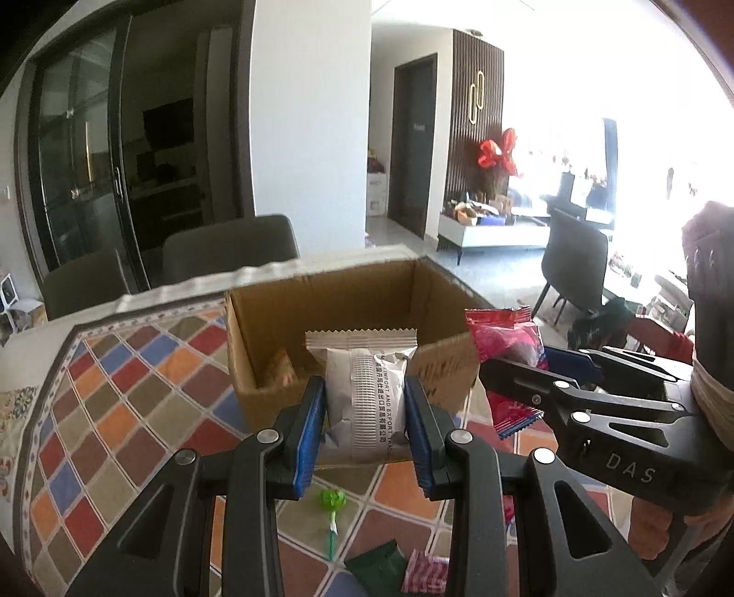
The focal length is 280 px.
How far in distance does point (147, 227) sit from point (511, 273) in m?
3.97

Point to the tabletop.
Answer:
(115, 413)

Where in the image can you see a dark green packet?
(376, 563)

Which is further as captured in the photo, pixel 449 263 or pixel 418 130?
pixel 418 130

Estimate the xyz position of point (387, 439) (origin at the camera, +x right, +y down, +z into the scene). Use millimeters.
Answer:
(9, 48, 98)

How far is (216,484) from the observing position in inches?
2.46

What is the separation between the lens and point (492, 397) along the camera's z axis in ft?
0.45

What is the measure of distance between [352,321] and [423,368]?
15.2cm

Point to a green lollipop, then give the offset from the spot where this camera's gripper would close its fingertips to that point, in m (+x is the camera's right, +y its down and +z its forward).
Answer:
[331, 503], offset (-0.029, 0.142, 0.087)

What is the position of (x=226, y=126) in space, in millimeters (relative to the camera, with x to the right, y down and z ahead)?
(-689, -931, 1069)

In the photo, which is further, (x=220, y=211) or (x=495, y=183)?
(x=495, y=183)

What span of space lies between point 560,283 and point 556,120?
8.822 feet

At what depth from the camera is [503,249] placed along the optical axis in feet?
8.55

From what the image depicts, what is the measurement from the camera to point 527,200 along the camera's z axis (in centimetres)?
272.9

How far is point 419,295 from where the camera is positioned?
36.1 centimetres

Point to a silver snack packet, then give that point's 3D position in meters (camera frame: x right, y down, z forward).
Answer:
[363, 395], at (0.000, 0.032, 0.104)

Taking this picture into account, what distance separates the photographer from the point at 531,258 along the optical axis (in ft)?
8.94

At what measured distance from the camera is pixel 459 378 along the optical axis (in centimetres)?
26.3

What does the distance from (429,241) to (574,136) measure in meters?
2.59

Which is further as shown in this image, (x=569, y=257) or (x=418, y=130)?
(x=418, y=130)

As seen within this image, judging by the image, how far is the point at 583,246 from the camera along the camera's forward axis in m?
0.99

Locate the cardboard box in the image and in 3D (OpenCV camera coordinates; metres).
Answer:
(349,294), at (-0.017, -0.021, 0.334)
